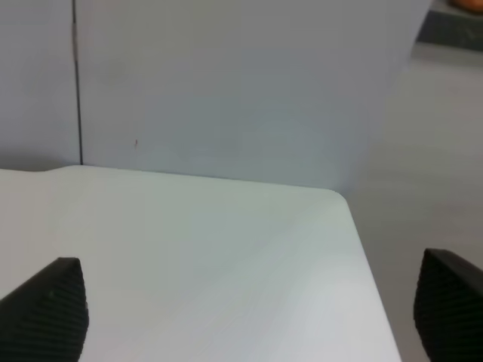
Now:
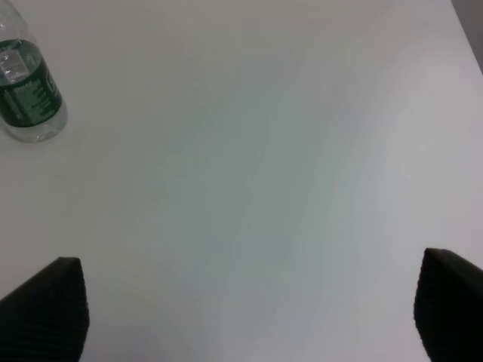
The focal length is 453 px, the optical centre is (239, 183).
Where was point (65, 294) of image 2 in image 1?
on the gripper
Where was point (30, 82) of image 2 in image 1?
out of view
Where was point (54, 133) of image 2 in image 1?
out of view
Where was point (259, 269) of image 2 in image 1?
out of view
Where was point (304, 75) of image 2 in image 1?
[220, 292]
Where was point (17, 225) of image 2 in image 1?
out of view
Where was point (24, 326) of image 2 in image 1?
on the gripper
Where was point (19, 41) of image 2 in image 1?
out of view
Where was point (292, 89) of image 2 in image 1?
[207, 307]
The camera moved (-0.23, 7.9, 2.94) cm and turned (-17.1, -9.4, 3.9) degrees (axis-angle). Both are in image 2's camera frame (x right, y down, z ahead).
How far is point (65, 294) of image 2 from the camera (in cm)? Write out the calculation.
In image 1: it moves with the camera, so can't triangulate
Estimated depth ≈ 10.7 cm
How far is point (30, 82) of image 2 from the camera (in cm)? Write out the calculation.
In image 1: out of view, so can't triangulate
Estimated depth ≈ 34.0 cm
